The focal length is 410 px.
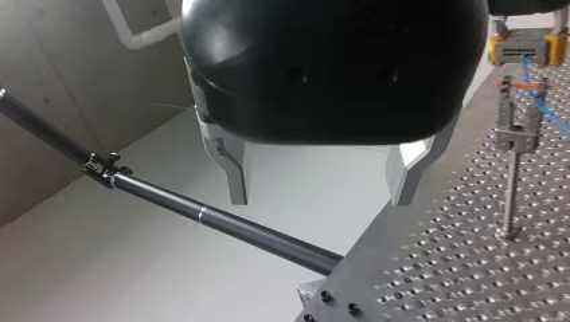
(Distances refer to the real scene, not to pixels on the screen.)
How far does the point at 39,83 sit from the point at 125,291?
1.272 metres

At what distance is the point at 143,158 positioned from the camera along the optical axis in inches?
92.09

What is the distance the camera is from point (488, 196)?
466 millimetres

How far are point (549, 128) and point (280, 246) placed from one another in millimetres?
390

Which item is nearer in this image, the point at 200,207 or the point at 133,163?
the point at 200,207

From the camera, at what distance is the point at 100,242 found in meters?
1.811

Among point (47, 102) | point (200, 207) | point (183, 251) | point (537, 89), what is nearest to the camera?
point (537, 89)

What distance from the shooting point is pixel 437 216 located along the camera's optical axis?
1.504 ft

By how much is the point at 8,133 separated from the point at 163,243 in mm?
1101

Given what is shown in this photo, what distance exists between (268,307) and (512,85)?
43.94 inches

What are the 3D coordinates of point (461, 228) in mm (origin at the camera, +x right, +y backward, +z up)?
(183, -436, -59)

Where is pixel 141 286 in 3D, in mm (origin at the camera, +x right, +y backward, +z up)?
(-548, -1521, -419)

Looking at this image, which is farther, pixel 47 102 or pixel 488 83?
pixel 47 102

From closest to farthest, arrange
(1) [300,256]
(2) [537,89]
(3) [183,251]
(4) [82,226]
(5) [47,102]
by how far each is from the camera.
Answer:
1. (2) [537,89]
2. (1) [300,256]
3. (3) [183,251]
4. (4) [82,226]
5. (5) [47,102]

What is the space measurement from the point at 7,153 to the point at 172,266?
3.977 feet

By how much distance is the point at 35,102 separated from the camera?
83.21 inches

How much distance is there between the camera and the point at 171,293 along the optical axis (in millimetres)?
1456

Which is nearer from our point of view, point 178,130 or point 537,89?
point 537,89

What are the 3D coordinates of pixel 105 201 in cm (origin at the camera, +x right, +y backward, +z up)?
(-92.9, -207.0, -14.3)

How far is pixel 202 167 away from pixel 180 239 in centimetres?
51.6

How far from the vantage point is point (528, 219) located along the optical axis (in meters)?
0.425

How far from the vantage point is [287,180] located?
1.809 metres

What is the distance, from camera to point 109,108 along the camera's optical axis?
94.86 inches
